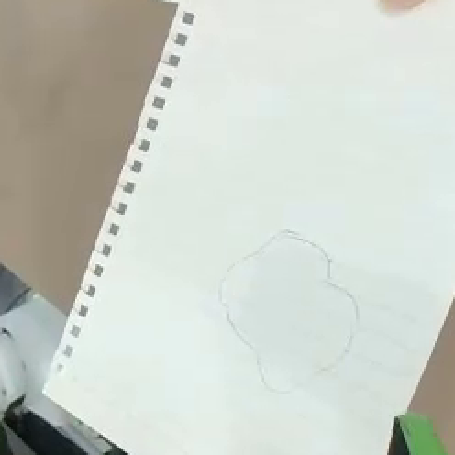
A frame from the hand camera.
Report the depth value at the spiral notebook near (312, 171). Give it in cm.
21.4

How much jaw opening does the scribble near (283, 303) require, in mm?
35

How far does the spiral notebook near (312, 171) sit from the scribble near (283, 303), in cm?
4.4

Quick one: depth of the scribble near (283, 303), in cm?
21.2

